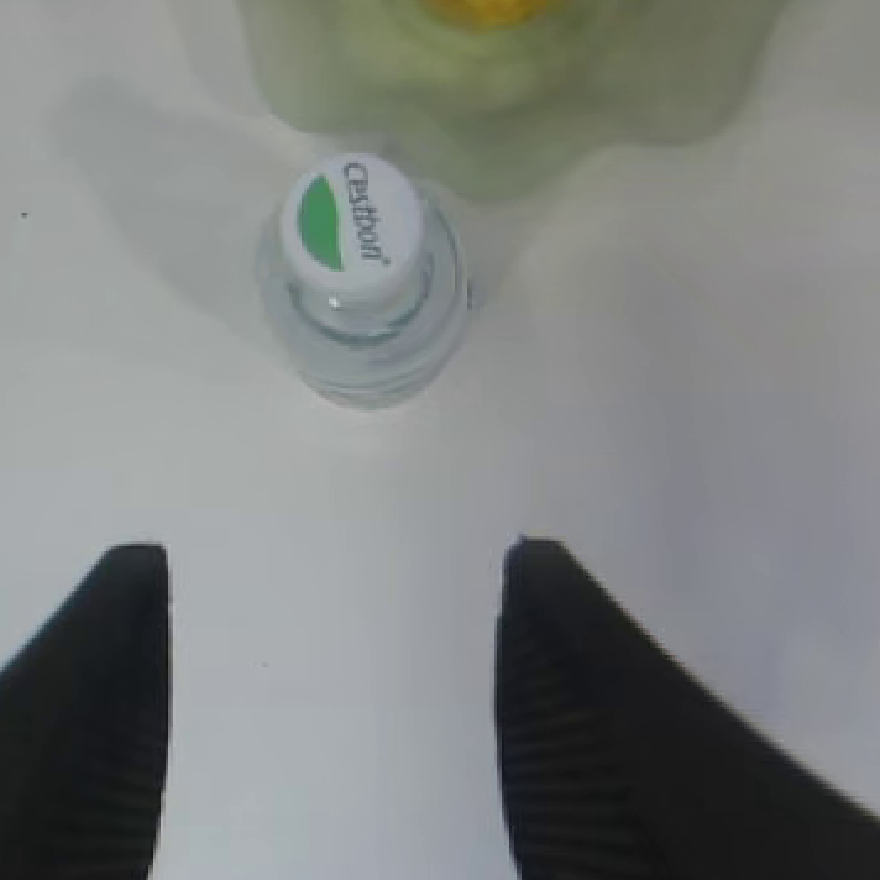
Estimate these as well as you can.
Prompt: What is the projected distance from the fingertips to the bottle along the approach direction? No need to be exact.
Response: 148 millimeters.

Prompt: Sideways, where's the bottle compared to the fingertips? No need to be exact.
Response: Right 8 millimeters.

